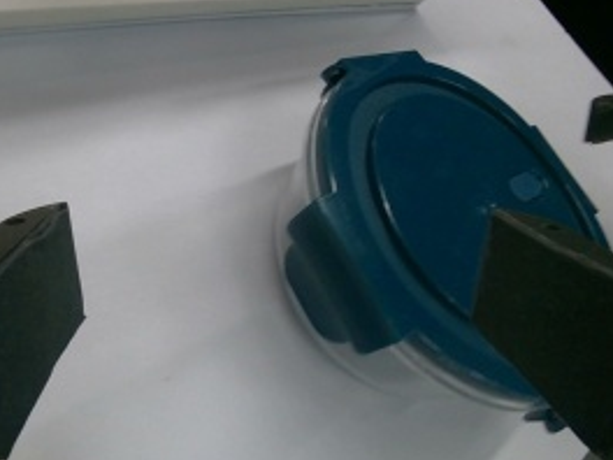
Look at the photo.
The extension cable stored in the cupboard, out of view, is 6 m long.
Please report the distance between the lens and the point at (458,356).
15.8cm
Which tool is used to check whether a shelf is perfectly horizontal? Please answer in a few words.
A spirit level
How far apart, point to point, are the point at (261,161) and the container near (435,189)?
9.4cm
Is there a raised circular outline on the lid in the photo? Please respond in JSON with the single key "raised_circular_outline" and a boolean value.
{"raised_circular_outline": true}
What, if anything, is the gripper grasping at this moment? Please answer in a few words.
Nothing is being grasped.
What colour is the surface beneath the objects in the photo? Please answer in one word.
White
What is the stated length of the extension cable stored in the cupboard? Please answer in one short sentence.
The extension cable is 6 m long.
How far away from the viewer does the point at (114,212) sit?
19.5cm
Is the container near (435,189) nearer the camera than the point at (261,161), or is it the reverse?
The container near (435,189)
